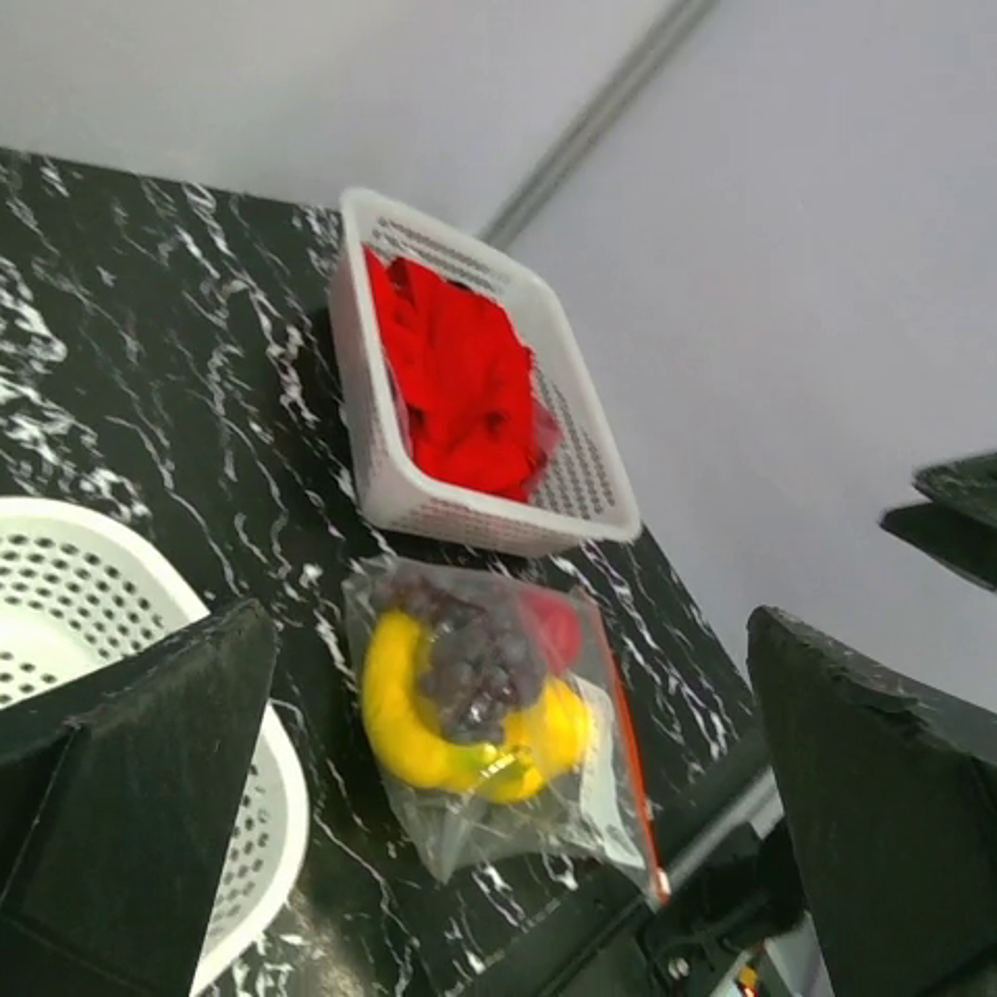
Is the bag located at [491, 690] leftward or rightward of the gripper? left
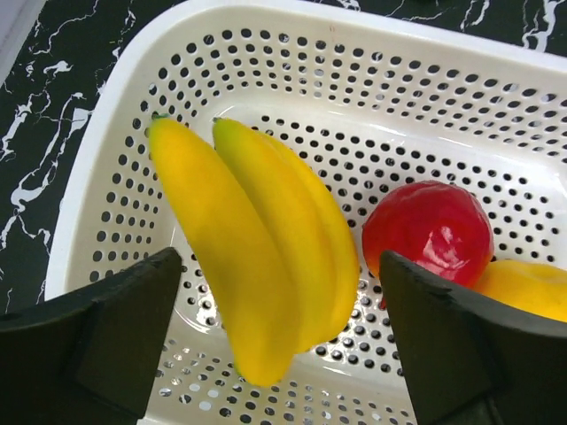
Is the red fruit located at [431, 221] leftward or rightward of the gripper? right
